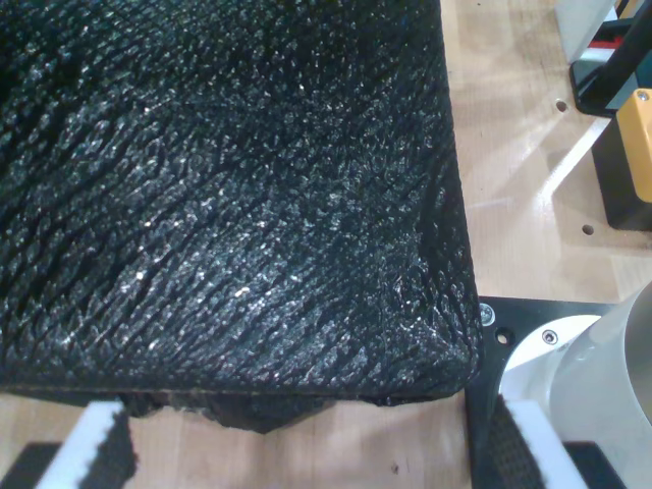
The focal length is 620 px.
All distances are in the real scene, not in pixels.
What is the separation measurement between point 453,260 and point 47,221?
6.93 inches

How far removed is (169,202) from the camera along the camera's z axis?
27.4cm

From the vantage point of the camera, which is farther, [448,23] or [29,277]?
[448,23]

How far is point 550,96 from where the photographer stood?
1.477ft

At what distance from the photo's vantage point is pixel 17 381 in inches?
9.28

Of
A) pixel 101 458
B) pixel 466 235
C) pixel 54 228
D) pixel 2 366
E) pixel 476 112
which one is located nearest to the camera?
pixel 101 458

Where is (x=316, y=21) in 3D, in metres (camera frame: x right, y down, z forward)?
(-0.006, -0.128, 0.351)

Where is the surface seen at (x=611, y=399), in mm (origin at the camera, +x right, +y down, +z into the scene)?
(114, 60, 251)

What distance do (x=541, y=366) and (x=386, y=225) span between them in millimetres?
133

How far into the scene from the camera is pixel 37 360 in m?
0.237

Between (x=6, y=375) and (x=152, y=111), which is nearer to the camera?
(x=6, y=375)

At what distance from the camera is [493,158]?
42.2 centimetres

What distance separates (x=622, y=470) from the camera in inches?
9.81

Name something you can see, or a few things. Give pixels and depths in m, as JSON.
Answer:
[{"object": "mat", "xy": [203, 203], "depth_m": 0.276}]

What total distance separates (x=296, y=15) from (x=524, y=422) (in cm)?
29.3

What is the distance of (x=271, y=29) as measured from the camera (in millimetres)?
343

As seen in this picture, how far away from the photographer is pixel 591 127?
440 mm

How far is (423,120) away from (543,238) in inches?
5.09
